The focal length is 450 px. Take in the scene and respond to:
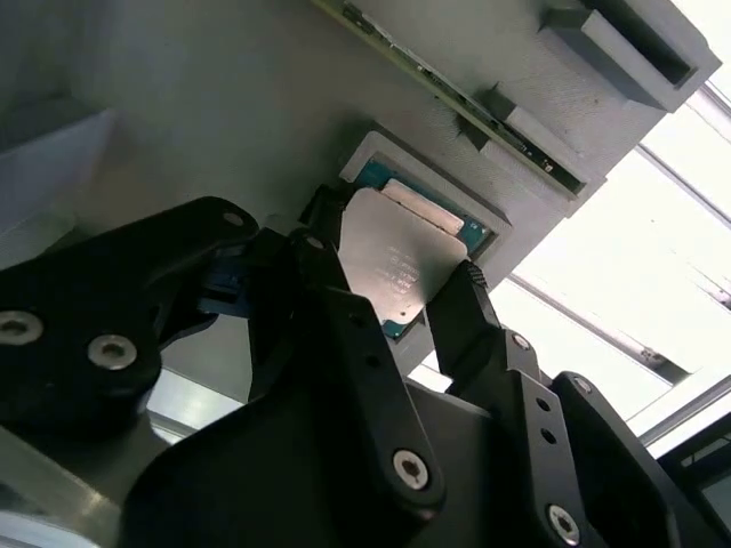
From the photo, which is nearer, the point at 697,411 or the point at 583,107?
the point at 583,107

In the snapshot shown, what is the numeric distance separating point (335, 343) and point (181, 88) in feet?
0.331

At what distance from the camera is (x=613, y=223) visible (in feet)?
0.541

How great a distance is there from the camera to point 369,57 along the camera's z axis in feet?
0.429

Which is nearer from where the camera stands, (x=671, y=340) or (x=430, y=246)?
(x=430, y=246)

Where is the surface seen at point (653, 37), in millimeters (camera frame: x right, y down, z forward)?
(71, -57, 109)

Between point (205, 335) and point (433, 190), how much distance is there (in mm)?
109

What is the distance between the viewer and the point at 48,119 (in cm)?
12.1

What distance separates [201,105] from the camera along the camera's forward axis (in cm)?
13.8

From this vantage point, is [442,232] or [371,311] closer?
[371,311]

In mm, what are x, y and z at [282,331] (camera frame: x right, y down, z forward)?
(-18, 13, 100)

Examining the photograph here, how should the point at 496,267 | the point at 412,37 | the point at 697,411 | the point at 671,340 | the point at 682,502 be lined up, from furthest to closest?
the point at 697,411
the point at 671,340
the point at 496,267
the point at 412,37
the point at 682,502

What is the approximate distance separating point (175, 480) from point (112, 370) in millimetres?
18

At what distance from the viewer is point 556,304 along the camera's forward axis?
18.3 cm

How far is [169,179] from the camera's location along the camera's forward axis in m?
0.150

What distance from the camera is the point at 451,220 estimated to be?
5.70 inches

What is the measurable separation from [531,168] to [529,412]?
0.218ft

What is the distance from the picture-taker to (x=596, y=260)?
173 millimetres

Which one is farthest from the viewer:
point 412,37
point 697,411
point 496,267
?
point 697,411

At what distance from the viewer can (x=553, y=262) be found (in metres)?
0.173

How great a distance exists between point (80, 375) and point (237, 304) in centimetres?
5.0

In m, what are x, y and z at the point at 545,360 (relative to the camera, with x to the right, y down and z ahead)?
(0.080, 0.040, 0.199)

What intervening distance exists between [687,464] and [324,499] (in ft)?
4.605
